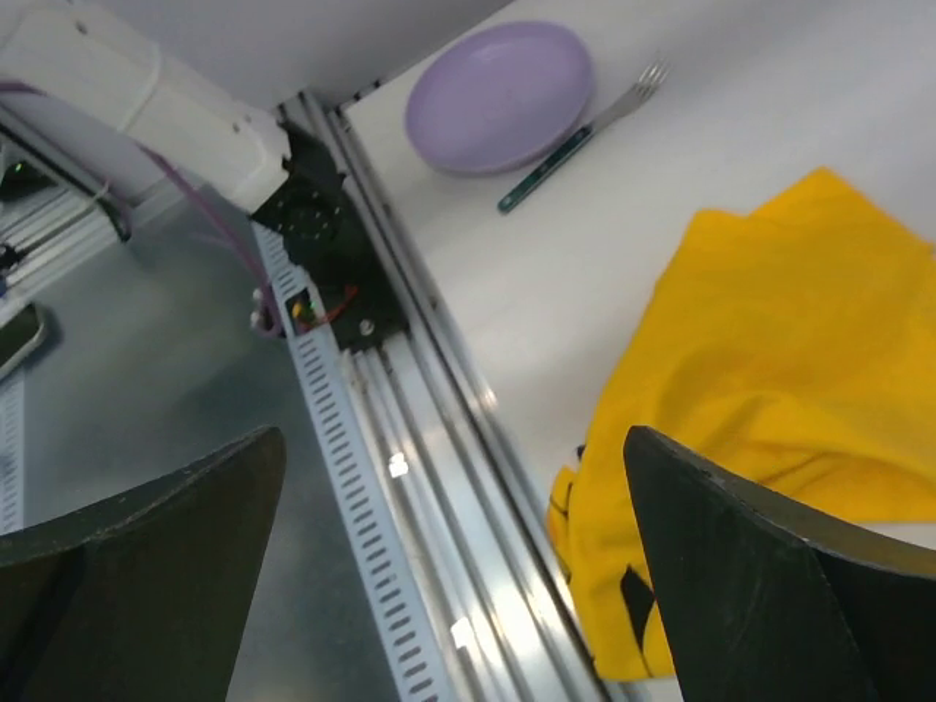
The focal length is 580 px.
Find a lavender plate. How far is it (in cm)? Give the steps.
Position in the image: (508, 91)
Edges: (411, 143), (588, 54)
Size in pixels = √((588 - 411)² + (143 - 54)²) = 198 px
True size ≈ 20.0 cm
Depth = focal length × true size / size in pixels = 580 × 20.0 / 198 = 58.6 cm
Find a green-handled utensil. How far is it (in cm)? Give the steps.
Position in the image: (651, 79)
Edges: (502, 211), (667, 66)
Size in pixels = √((667 - 502)² + (211 - 66)²) = 220 px
True size ≈ 21.1 cm
Depth = focal length × true size / size in pixels = 580 × 21.1 / 220 = 55.6 cm
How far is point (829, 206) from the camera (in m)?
0.433
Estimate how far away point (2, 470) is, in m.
0.626
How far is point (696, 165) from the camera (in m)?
0.488
